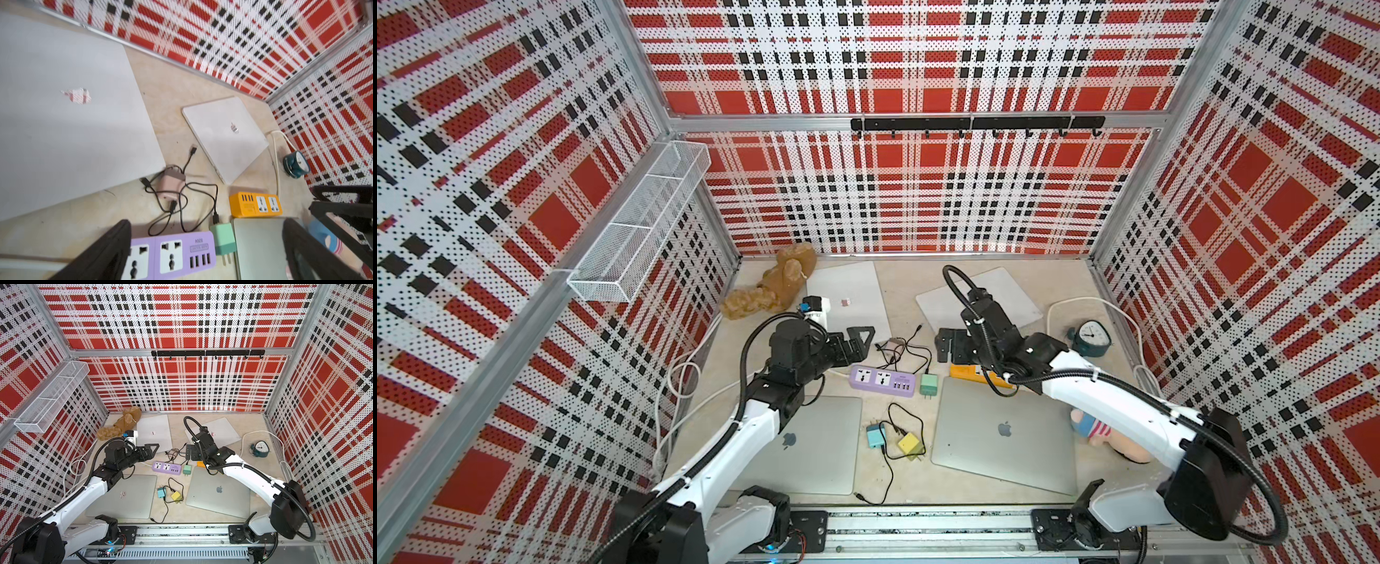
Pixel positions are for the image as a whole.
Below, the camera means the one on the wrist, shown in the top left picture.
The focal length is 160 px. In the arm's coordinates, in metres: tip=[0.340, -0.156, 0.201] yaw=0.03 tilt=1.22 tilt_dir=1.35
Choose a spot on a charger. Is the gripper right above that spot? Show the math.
Charger: pixel (222, 239)
Spot straight below the gripper: (129, 251)
Offset right in the image: about 0.153 m
Offset up in the image: about 0.023 m
Image right, in the arm's axes = (cos(yaw), sin(yaw)) = (cos(0.03), sin(0.03)) = (1.000, 0.030)
Image up, in the arm's axes = (-sin(yaw), cos(yaw)) = (-0.030, 1.000)
Move = offset right * image right + offset up * image up = 0.153 * (1.000, 0.030) + 0.023 * (-0.030, 1.000) = (0.152, 0.028) m
Goal = tip + move = (0.340, -0.156) + (0.152, 0.028) = (0.492, -0.128) m
Distance to move = sqrt(0.152^2 + 0.028^2) = 0.155 m
Lined up (within 0.02 m)? 0.155 >= 0.02, so no
